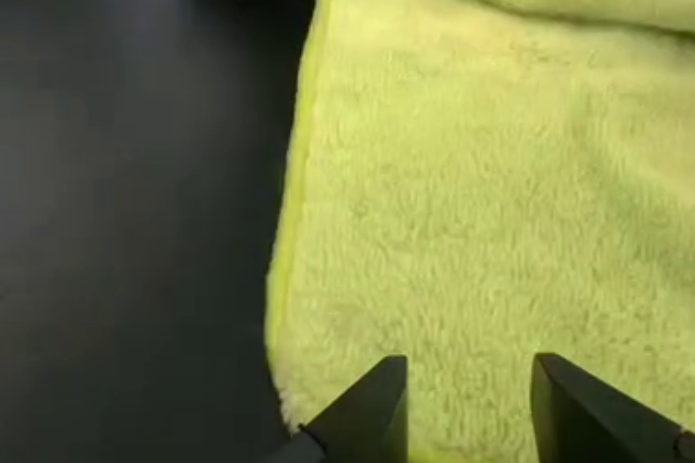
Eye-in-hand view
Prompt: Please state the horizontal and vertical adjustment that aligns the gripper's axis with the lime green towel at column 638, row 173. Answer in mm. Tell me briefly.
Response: Go 55 millimetres right and 23 millimetres up.

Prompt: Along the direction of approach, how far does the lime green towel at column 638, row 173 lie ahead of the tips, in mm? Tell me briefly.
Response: About 78 millimetres along the axis.

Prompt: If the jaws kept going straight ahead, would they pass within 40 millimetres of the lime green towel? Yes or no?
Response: No

